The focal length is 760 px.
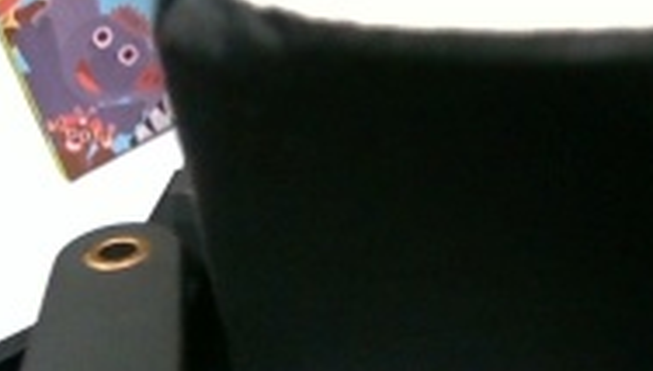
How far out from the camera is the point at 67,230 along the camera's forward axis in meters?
0.34

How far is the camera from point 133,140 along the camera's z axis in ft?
1.23

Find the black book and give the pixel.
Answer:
[554, 119]

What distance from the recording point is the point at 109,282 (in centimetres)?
7.7

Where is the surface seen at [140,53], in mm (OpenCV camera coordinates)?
(-86, -62, 355)

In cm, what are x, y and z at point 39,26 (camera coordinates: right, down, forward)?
(-11.9, -6.7, 32.0)

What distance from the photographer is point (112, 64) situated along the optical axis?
0.35 meters

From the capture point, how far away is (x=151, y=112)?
14.69 inches

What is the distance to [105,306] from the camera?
74 mm

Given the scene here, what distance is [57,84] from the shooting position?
1.104 ft

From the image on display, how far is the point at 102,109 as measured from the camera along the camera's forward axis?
356 mm
